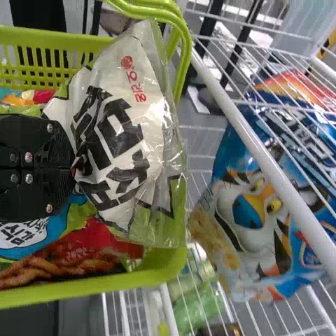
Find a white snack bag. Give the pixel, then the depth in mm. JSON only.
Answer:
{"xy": [126, 133], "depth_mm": 171}

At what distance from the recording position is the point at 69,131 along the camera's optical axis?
201 mm

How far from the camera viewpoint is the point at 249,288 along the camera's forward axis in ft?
1.309

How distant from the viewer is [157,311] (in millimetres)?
677

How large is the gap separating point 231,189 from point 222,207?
0.106 ft

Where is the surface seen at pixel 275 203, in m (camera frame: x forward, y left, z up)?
(0.368, -0.145, -0.048)

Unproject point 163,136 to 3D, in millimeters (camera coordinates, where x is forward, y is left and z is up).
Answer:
(181, 3, 20)

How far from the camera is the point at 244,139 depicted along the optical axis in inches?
9.01

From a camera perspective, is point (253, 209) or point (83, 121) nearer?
point (83, 121)

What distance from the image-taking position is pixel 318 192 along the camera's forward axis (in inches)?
11.89

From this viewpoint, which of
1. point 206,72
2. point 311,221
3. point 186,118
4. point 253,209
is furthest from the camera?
point 186,118

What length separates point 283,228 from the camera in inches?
13.97

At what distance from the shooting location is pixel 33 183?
0.453ft

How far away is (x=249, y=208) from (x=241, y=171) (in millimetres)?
59

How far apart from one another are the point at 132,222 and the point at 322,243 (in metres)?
0.119

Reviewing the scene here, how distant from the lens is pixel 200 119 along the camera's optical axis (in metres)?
2.094

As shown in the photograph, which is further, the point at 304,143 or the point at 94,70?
the point at 304,143

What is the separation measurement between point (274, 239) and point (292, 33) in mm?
342
